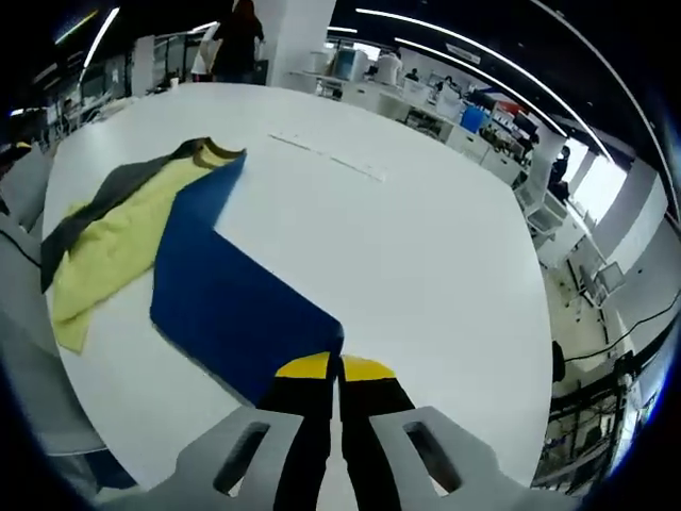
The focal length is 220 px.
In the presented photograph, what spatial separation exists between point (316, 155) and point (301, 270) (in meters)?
0.295

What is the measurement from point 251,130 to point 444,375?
2.043ft

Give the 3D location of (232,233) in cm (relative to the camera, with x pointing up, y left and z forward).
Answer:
(2.9, 12.8, 25.8)

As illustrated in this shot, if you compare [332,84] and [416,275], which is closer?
[416,275]

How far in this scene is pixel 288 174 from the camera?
36.9cm

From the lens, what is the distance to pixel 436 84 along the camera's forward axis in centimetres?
394.2

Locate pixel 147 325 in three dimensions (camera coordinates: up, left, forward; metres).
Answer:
(-0.068, 0.188, 0.159)

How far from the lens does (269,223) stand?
0.282 m

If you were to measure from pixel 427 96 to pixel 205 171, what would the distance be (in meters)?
2.232

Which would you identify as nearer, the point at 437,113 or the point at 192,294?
the point at 192,294

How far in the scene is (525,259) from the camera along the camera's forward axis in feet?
1.254

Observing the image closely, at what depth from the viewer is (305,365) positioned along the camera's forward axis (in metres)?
0.090

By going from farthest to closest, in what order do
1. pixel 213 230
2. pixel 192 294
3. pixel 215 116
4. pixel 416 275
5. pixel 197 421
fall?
pixel 215 116
pixel 416 275
pixel 213 230
pixel 192 294
pixel 197 421

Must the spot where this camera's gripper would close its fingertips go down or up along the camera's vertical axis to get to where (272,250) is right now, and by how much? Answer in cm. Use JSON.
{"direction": "up", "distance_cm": 6.3}

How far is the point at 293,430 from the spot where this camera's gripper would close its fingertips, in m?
0.081

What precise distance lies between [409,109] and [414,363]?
4.950 meters

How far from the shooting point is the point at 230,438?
0.144 feet

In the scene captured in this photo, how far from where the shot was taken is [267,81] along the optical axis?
2.078m

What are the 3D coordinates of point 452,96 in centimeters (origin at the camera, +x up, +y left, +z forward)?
(156.9, -113.8, 156.5)

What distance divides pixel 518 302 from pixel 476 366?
0.177 meters

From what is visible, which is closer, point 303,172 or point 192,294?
point 192,294

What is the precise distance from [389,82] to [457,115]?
2351 millimetres

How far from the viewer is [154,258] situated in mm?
194

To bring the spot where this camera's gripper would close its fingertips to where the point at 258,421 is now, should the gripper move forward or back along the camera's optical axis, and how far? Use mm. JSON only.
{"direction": "back", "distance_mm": 75}

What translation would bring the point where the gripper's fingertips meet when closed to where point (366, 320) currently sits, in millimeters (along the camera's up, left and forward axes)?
(-10, -20, 94)

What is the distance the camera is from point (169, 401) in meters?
0.123

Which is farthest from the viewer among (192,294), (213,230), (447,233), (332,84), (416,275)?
(332,84)
